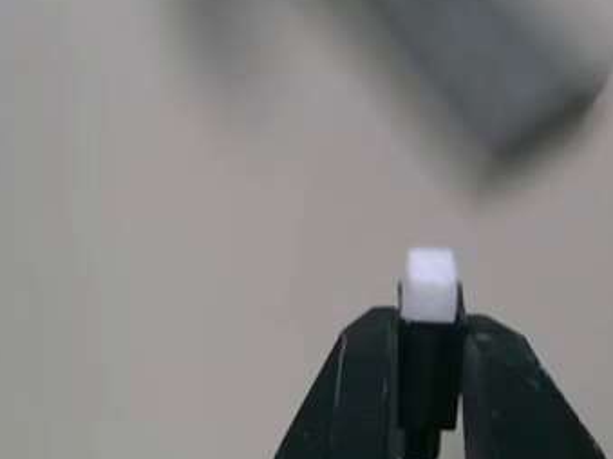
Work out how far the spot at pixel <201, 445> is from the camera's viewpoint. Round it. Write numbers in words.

Eight inches

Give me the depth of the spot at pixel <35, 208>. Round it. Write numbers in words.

Ten inches

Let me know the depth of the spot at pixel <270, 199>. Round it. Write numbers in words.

Ten inches

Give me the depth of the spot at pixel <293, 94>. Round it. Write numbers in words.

Ten inches

